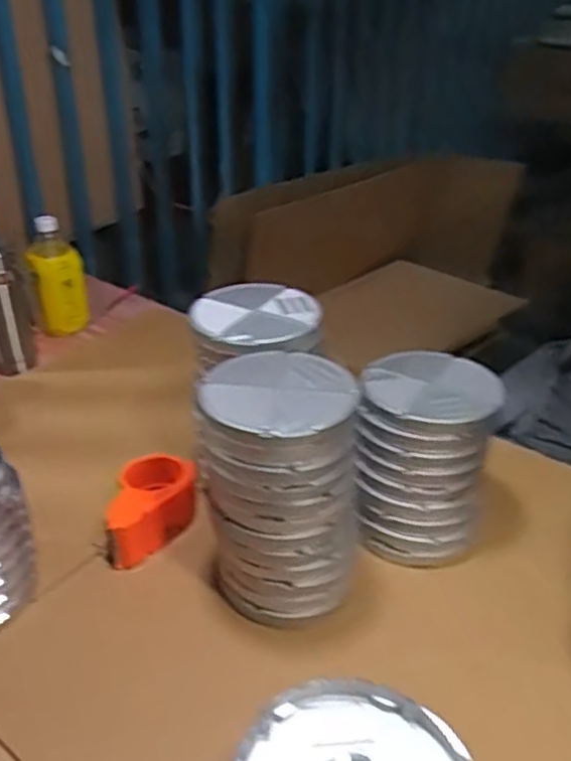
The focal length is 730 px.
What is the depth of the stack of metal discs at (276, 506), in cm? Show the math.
Edges: (279, 351), (279, 626)
Physical span: about 27.0 cm
Span in pixels = 626 - 351 = 275 px
Distance from the camera = focal length * physical span / span in pixels = 730 * 27.0 / 275 = 71.7 cm
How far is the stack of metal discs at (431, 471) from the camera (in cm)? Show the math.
Edges: (431, 351), (431, 566)
Physical span: about 23.4 cm
Span in pixels = 566 - 351 = 215 px
Distance from the camera = focal length * physical span / span in pixels = 730 * 23.4 / 215 = 79.5 cm
